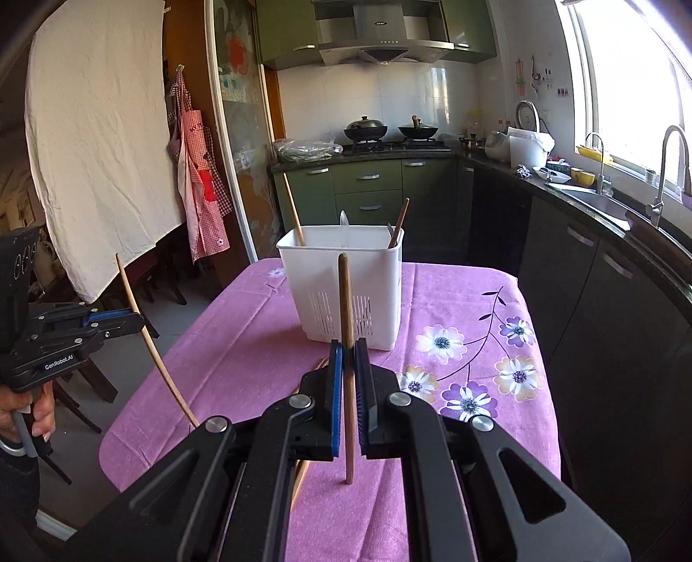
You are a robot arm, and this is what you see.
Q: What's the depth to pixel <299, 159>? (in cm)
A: Around 169.9 cm
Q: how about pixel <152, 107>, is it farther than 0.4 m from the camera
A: Yes
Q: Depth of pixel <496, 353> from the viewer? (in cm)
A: Around 32.2 cm
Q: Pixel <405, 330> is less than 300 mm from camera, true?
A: No
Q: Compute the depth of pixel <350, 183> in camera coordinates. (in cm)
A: Around 172.7 cm
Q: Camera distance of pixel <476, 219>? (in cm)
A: Around 146.2 cm
